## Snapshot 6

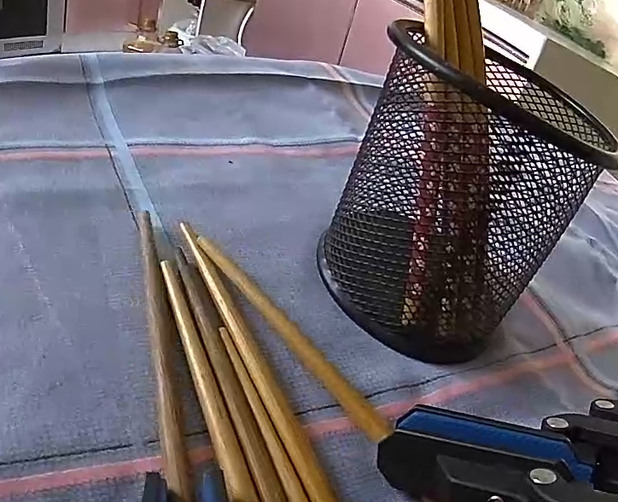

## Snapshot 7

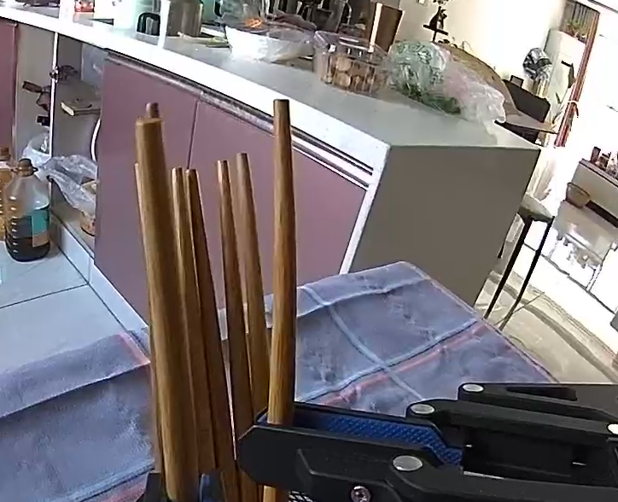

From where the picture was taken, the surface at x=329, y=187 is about 75.2 cm away.
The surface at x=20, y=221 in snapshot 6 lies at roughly 17.2 cm from the camera.
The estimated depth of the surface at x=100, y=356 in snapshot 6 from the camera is 14.1 cm.
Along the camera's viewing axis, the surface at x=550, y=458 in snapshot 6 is 11.9 cm out.
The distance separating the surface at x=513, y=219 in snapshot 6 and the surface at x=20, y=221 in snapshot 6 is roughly 16.8 cm.
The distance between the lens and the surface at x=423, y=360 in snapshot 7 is 43.6 cm.
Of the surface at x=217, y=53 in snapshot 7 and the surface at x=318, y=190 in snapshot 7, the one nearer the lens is the surface at x=318, y=190 in snapshot 7.
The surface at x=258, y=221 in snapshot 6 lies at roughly 21.5 cm from the camera.
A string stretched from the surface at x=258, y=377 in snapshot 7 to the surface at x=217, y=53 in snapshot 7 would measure 98.7 cm.
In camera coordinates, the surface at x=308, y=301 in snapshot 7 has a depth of 44.9 cm.
